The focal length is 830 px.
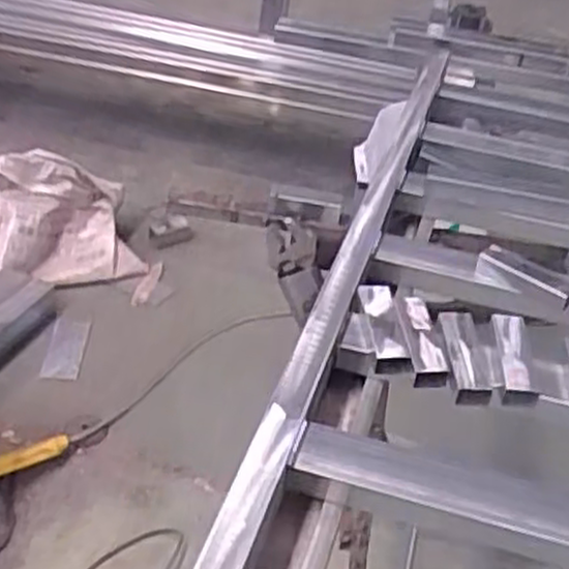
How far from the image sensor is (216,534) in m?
0.560

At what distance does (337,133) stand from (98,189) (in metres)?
0.703

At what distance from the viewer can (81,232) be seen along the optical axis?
6.833 feet

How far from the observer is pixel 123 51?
7.875 feet

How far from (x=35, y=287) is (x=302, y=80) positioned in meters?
0.914

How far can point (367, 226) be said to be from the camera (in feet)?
2.845

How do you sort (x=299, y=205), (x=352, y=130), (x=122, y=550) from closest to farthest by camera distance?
(x=299, y=205) < (x=122, y=550) < (x=352, y=130)

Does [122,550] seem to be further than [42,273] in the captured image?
No

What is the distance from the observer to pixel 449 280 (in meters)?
0.842

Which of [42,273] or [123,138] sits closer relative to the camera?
[42,273]

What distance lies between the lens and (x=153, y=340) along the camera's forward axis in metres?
1.955

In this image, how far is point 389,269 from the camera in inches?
33.78

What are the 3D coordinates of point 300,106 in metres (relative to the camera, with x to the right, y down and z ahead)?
(0.047, -0.503, 2.334)

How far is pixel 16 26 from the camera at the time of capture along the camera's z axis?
96.45 inches

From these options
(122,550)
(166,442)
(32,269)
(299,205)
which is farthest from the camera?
(32,269)

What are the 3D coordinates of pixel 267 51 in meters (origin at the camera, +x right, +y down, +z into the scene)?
(-0.048, -0.679, 2.415)

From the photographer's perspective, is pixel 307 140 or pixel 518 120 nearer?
pixel 518 120

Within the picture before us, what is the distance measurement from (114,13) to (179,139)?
16.05 inches

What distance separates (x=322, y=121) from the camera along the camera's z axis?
235.8cm

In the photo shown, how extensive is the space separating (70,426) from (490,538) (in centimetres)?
87.2

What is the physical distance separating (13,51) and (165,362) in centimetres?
111.2

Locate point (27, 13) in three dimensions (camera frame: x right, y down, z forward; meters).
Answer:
(-0.747, -0.789, 2.462)

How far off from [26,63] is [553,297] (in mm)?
2023
